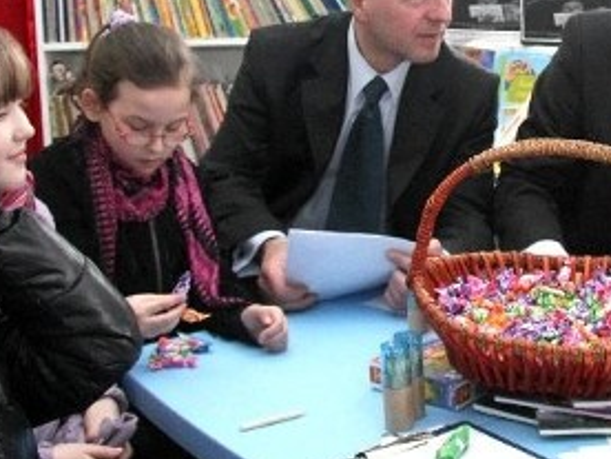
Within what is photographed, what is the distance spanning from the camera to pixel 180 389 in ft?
5.12

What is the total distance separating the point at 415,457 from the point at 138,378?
0.51 metres

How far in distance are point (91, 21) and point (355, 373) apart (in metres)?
3.02

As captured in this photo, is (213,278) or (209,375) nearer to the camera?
(209,375)

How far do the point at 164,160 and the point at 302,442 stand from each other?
872 mm

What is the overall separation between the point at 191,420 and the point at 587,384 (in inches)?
19.2

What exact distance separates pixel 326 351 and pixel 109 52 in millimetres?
737

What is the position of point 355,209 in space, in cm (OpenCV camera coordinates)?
(10, -4, 238)

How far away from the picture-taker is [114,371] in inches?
60.2

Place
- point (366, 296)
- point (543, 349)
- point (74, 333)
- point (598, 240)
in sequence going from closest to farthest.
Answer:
point (543, 349), point (74, 333), point (366, 296), point (598, 240)

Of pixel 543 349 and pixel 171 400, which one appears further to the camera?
pixel 171 400

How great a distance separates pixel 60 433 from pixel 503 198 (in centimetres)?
92

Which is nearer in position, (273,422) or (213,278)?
(273,422)

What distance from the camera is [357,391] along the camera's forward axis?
4.88 feet

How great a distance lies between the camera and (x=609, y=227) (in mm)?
2299

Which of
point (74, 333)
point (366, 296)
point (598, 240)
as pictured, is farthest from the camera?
point (598, 240)

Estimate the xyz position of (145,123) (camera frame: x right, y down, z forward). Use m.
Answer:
(-0.27, -0.18, 1.99)

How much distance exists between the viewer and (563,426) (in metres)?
1.29

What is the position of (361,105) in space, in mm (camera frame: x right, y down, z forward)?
(119, -264, 2398)

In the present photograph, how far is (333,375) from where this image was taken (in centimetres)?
155

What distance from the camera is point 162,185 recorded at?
2.08m

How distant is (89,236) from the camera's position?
2.02 metres

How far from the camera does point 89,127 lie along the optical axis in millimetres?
2076
